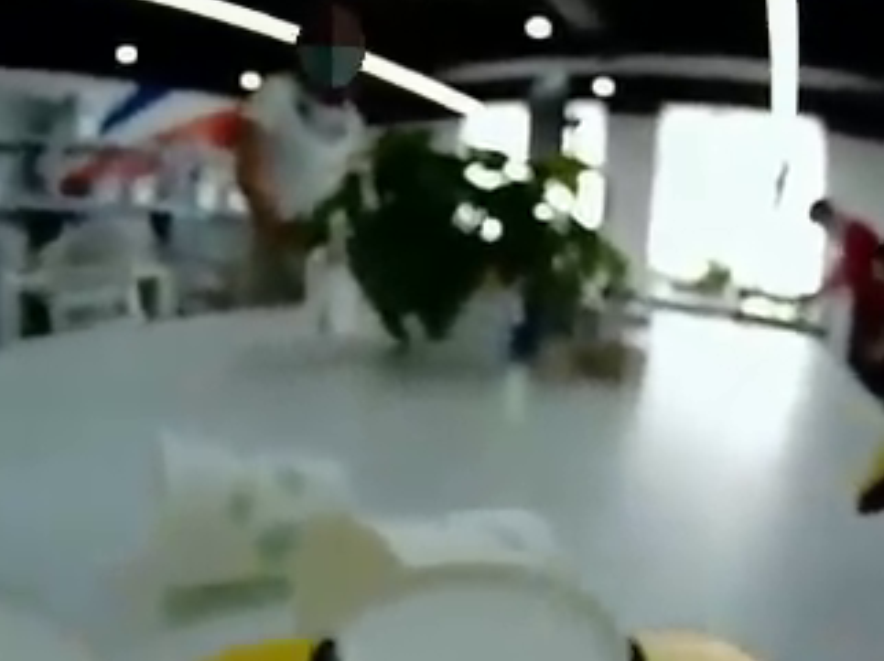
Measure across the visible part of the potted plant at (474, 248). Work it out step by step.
Real span ≈ 41.5 cm
Opposite edges: (309, 221), (626, 273)
Span in the image = √((626 − 309)² + (273 − 221)²) = 321 px
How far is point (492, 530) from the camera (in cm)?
19.8
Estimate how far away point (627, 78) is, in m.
4.841
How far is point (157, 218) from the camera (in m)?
4.504
